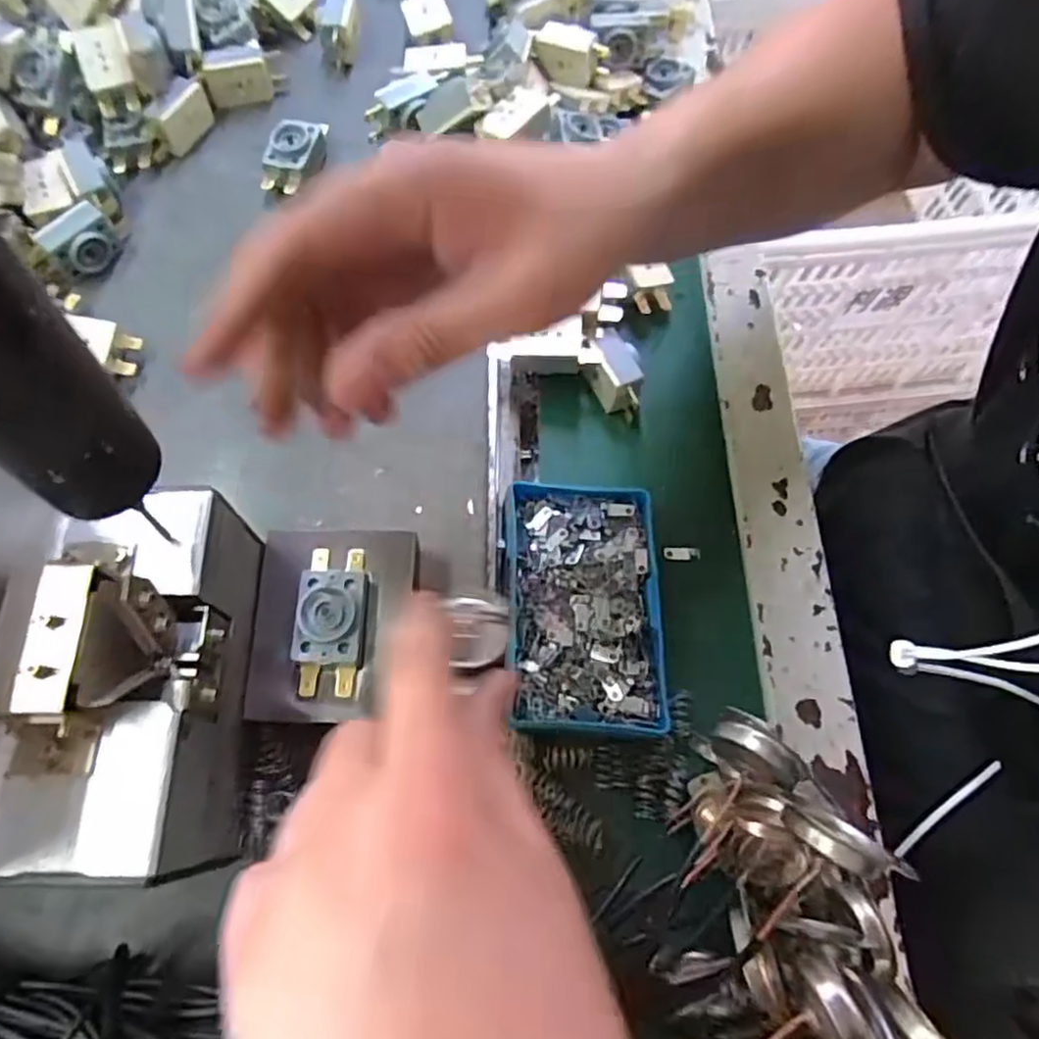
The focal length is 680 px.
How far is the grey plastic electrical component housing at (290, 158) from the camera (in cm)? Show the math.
Opposite edges: (288, 119), (288, 196)
Physical size ~ 4.7 cm
Size in pixels = 196 - 119 = 77 px
Depth = focal length * physical size / size in pixels = 680 * 4.7 / 77 = 41.5 cm
